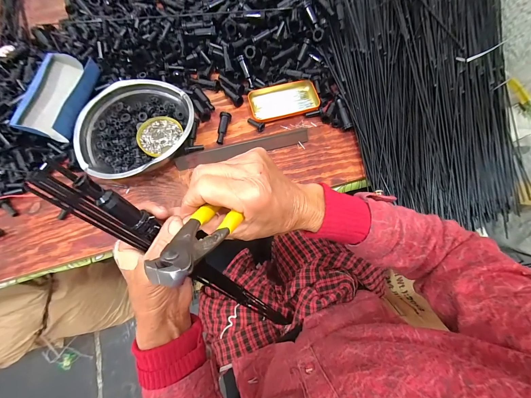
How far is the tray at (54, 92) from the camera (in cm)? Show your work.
Opposite edges: (73, 56), (38, 135)
Real size ≈ 16.0 cm
Size in the image = √((73 - 38)² + (135 - 56)²) = 86 px
Focal length ≈ 240 px
Distance from the camera = focal length × real size / size in the image = 240 × 16.0 / 86 = 44.7 cm
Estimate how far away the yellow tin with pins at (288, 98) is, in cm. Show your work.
Opposite edges: (250, 109), (317, 92)
Real size ≈ 14.7 cm
Size in the image = √((317 - 250)² + (109 - 92)²) = 69 px
Distance from the camera = focal length × real size / size in the image = 240 × 14.7 / 69 = 51.1 cm
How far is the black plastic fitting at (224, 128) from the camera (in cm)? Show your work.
Opposite edges: (226, 111), (222, 144)
Real size ≈ 6.8 cm
Size in the image = √((226 - 222)² + (144 - 111)²) = 33 px
Distance from the camera = focal length × real size / size in the image = 240 × 6.8 / 33 = 49.5 cm
